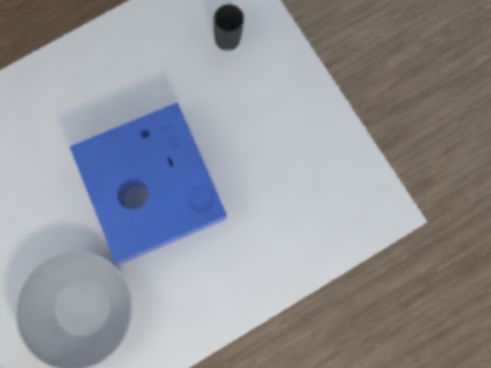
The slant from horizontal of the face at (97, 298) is 0 degrees.
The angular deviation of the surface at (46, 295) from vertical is 49 degrees.
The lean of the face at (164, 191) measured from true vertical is 90 degrees.
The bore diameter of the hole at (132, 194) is 44 mm.
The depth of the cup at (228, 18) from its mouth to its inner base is 60 mm.
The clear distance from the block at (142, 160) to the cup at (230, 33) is 122 mm.
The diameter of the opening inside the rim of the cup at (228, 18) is 41 mm.
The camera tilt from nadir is 12 degrees.
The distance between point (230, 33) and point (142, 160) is 227 mm.
